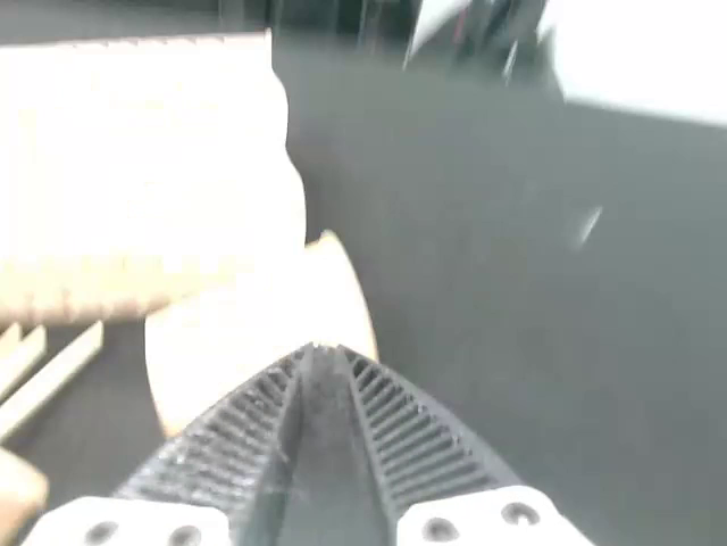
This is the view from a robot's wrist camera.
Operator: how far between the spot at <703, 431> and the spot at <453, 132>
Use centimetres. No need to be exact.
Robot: Around 24 cm.
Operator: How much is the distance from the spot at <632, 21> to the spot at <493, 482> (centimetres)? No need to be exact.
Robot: About 98 cm.
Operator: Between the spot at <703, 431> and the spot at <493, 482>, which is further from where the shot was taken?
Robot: I think the spot at <703, 431>.
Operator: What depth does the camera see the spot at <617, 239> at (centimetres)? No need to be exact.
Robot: The camera is 33 cm from the spot at <617, 239>.
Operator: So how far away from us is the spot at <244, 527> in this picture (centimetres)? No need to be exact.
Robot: Approximately 8 cm.
